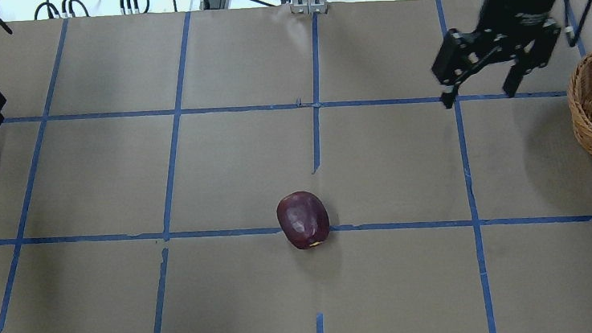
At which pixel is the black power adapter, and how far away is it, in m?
(212, 0), 1.169 m
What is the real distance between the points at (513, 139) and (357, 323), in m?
0.415
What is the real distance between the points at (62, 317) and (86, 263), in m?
0.090
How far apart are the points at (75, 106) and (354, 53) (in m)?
0.514
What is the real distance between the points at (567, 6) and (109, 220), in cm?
90.9
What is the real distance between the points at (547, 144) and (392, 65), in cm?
29.9
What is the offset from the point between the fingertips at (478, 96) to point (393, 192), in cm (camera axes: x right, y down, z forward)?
-8.6, 11.2, 16.7
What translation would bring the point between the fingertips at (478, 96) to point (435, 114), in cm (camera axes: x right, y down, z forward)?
-0.4, -2.6, 22.3
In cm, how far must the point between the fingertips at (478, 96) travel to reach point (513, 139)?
23.7
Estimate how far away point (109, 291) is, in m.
0.862
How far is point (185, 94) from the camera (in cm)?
100.7
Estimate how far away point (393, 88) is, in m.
0.988
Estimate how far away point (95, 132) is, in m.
0.986
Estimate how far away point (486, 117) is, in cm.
95.1
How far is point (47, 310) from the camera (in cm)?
85.1
